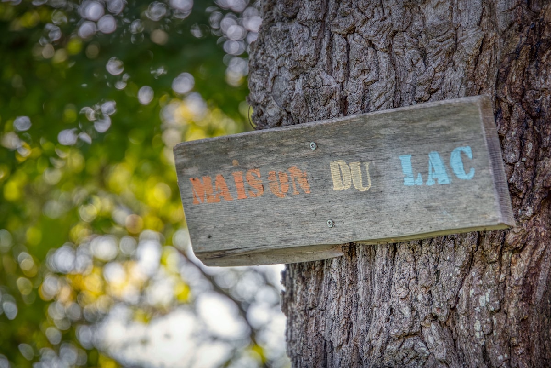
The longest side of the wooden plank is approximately 0.420 m.
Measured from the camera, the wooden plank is 0.896 m away.
